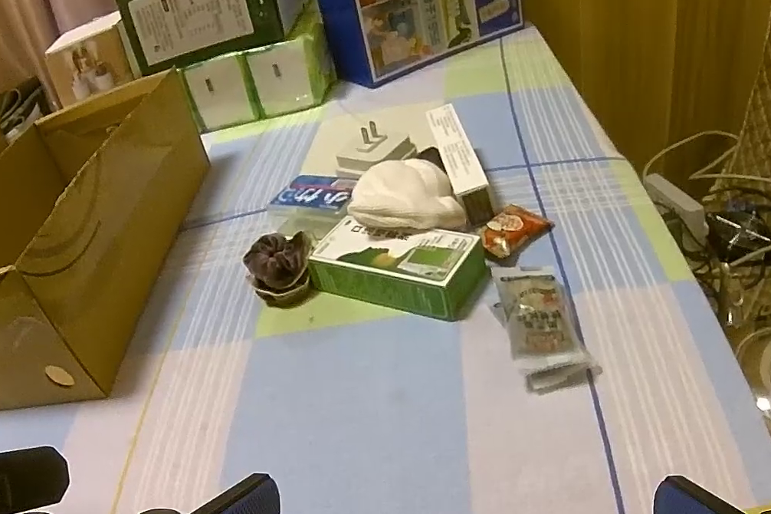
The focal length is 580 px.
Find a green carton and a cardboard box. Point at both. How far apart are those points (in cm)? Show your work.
Green carton: pixel (428, 273), depth ≈ 36.9 cm
Cardboard box: pixel (18, 304), depth ≈ 29.2 cm
Offset across the image ≈ 27.0 cm
Depth offset = 36.9 - 29.2 = 7.7 cm
Distance = √(offset across the image² + depth offset²) = √(27.0² + 7.7²) = 28.1 cm
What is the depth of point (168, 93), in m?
0.487
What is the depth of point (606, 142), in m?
0.522
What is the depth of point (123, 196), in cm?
40.5
